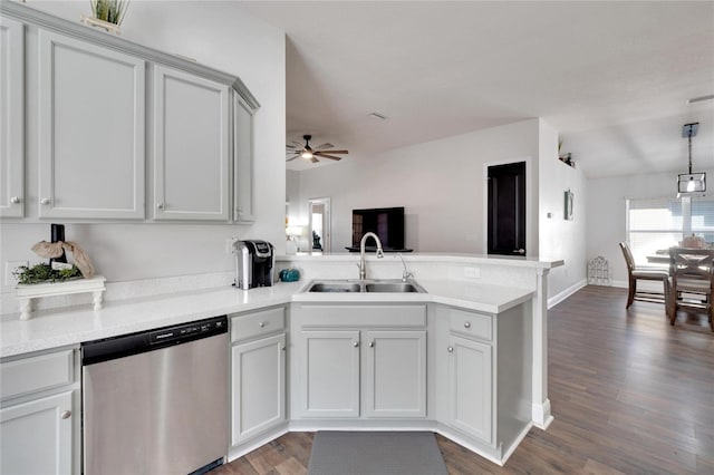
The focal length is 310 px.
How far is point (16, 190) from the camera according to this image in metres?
1.31

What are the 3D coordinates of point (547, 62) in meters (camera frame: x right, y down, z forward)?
(1.85, -1.70, 2.97)

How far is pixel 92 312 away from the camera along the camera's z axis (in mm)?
1540

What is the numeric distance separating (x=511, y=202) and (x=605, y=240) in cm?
475

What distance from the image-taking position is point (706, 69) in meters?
2.99

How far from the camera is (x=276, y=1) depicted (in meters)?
2.24

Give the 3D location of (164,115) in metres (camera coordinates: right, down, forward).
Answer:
(-1.07, -0.68, 1.70)

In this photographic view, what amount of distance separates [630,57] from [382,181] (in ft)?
13.7

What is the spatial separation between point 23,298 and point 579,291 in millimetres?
8197

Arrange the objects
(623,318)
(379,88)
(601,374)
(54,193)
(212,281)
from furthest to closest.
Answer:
1. (623,318)
2. (379,88)
3. (601,374)
4. (212,281)
5. (54,193)

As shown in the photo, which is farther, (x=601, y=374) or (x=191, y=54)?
(x=601, y=374)

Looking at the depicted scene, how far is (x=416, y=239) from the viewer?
19.3ft

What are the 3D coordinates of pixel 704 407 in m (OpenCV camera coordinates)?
(2.62, 1.28, 2.30)

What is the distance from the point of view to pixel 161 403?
1459 mm

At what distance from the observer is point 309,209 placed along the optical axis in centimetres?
809

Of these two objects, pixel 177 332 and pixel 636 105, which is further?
pixel 636 105

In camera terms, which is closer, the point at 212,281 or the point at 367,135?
the point at 212,281

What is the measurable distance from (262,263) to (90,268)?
0.92 m

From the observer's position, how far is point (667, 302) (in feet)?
15.2

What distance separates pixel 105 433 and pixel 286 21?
2.85m

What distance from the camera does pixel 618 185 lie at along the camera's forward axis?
7.41m

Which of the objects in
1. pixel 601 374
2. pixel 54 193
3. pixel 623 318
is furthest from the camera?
pixel 623 318

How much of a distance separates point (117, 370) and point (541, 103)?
478 cm
